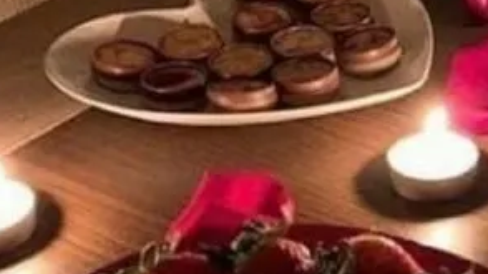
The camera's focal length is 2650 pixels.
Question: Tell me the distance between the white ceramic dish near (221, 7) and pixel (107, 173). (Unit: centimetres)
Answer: 11.6

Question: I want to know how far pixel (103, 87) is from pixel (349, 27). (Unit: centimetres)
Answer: 10.7

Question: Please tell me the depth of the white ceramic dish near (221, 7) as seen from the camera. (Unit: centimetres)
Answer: 117.1

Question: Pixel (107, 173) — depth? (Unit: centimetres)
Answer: 109.1

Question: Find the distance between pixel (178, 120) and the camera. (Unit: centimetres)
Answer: 109.3

